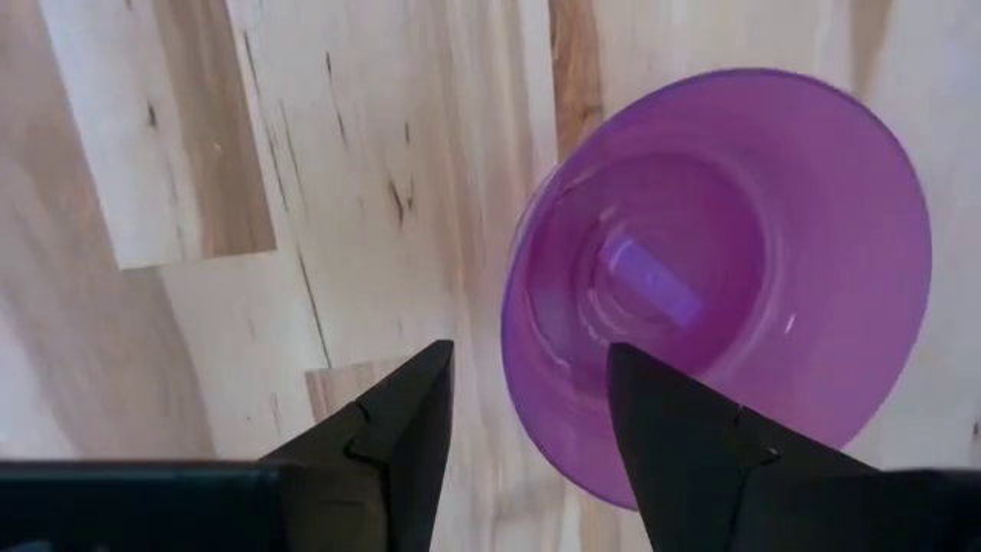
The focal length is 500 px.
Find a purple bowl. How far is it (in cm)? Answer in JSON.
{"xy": [724, 235], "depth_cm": 17.7}
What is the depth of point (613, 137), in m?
0.156
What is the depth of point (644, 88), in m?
0.163
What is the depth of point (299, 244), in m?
0.153
